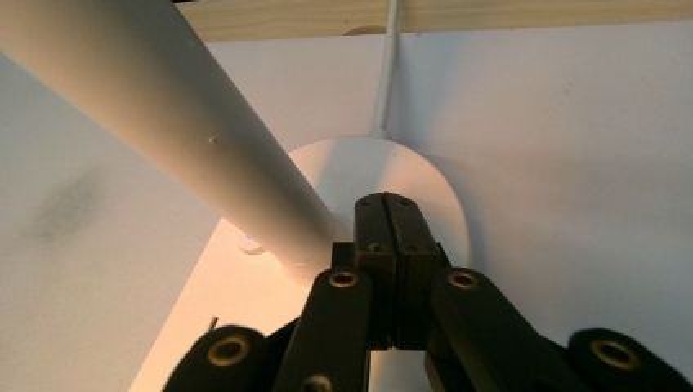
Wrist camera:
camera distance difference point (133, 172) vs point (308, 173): 8.8 centimeters
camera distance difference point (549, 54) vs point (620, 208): 4.1 centimeters
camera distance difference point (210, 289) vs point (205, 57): 6.9 centimeters
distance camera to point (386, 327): 7.6 centimeters
